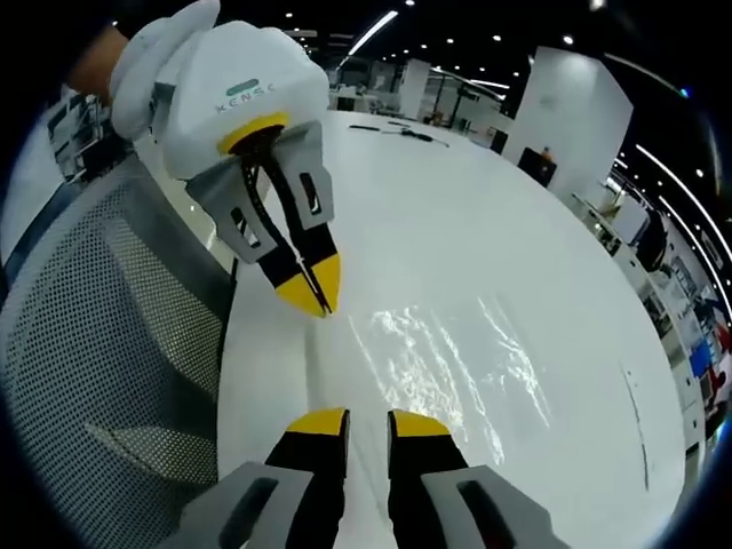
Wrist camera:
Prompt: For the spot at (444, 420) and the spot at (350, 231), whose distance to the camera is larger?
(a) the spot at (350, 231) (b) the spot at (444, 420)
Response: (a)

Prompt: Estimate the camera's range to the spot at (335, 236).
(a) 5.6 inches (b) 11.3 inches
Response: (b)

Prompt: Please verify whether the lens is less than 10 inches from the spot at (470, 418).
(a) No (b) Yes
Response: (b)

Prompt: Give me the direct distance from the spot at (350, 231) to the spot at (470, 418).
(a) 6.4 inches (b) 9.8 inches
Response: (b)

Prompt: Which one is more distant from the lens: the spot at (303, 432) or the spot at (380, 365)?
(a) the spot at (380, 365) (b) the spot at (303, 432)
Response: (a)

